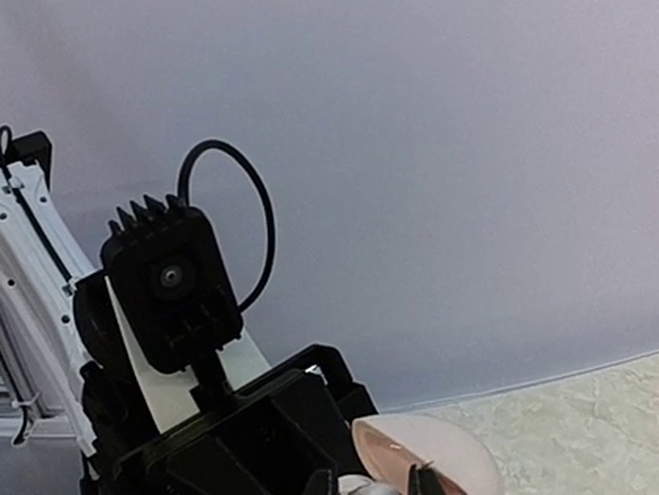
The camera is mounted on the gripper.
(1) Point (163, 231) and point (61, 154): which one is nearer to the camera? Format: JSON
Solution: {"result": "point (163, 231)"}
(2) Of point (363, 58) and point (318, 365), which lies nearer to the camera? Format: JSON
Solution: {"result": "point (318, 365)"}
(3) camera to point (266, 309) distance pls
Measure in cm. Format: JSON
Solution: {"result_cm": 61.2}
